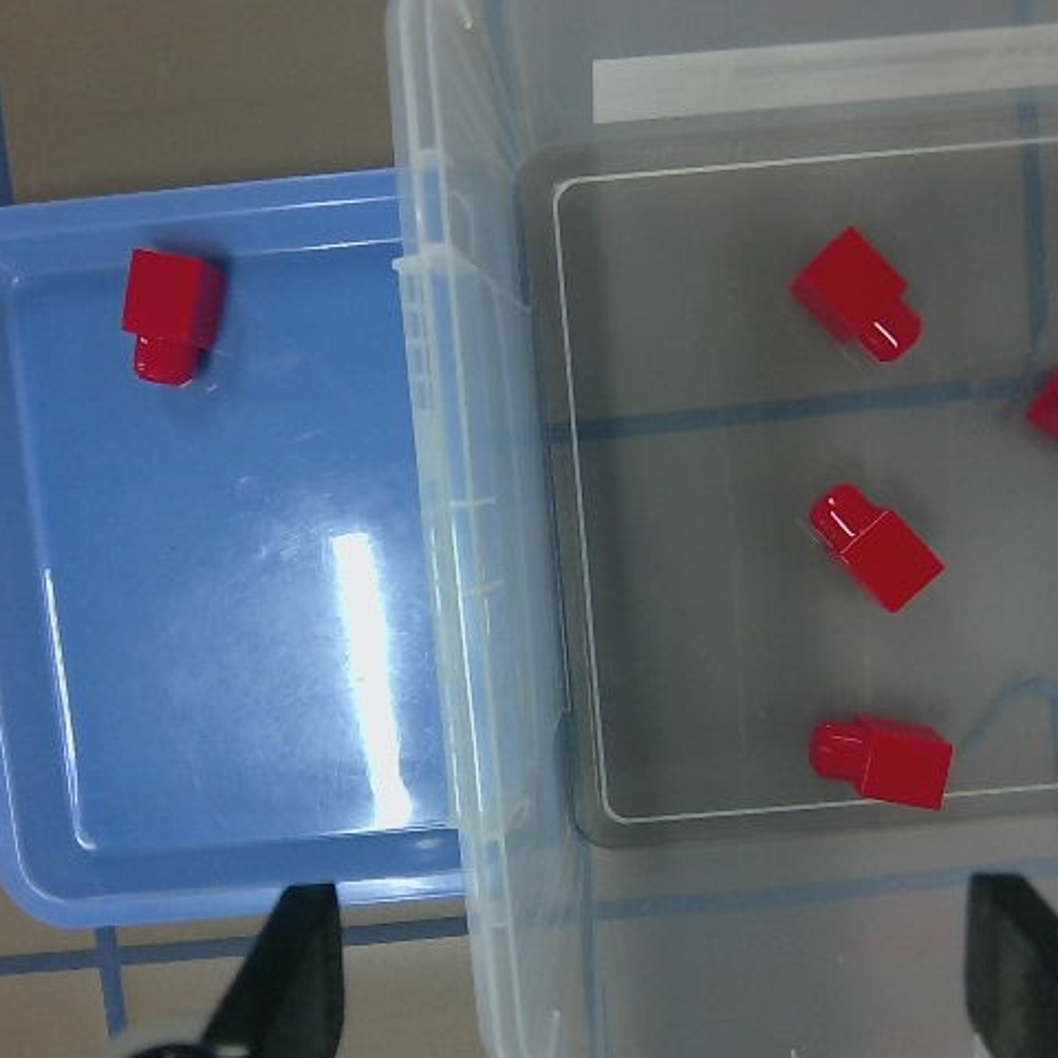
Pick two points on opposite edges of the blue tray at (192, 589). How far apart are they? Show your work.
Physical span ≈ 33.5 cm
Opposite edges: (153, 194), (221, 914)
Span in the image = √((221 − 153)² + (914 − 194)²) = 723 px
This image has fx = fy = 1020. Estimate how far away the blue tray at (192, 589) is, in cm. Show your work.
Depth = focal length × physical span ÷ span in the image = 1020 × 33.5 ÷ 723 = 47.3 cm
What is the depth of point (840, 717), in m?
0.493
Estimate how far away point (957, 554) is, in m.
0.486
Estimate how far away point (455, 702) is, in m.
0.329
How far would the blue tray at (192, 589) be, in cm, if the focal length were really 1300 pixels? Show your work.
Depth = focal length × physical span ÷ span in the image = 1300 × 33.5 ÷ 723 = 60.2 cm
